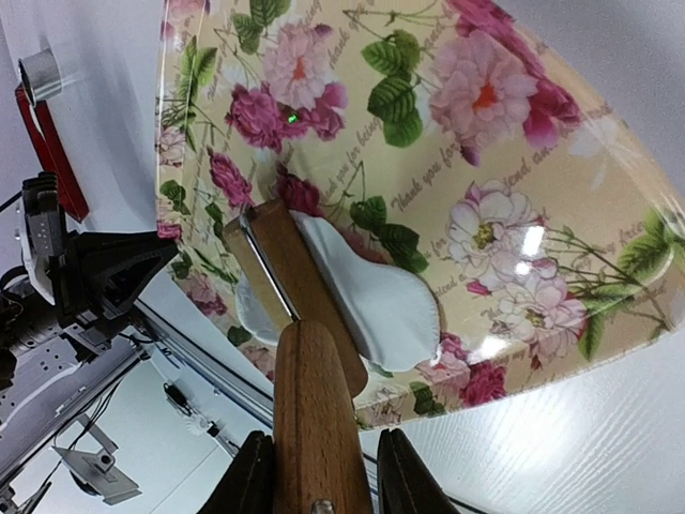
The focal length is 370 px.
**Question:** Which one is more in the foreground, the point at 276,129 or the point at 516,44?
**Answer:** The point at 516,44.

**Question:** Give the depth of the point at 268,36 relative to the camera. [centimeters]
**Answer:** 11.9 cm.

**Question:** How far is the point at 275,211 from where the picture was taken in centimeters?
**Answer:** 14.6 cm.

**Question:** Quick one: depth of the point at 242,261 in centimeters?
**Answer:** 14.7 cm.

**Question:** What's the distance from my viewpoint to the point at 108,452 in centimeters?
**Answer:** 77.2 cm.

**Question:** From where this photo was taken, how far away is the point at 503,495 in centimeters?
**Answer:** 21.8 cm.

**Question:** The point at 108,452 is how far from the point at 275,211 in centimeters?
**Answer:** 101.5 cm.

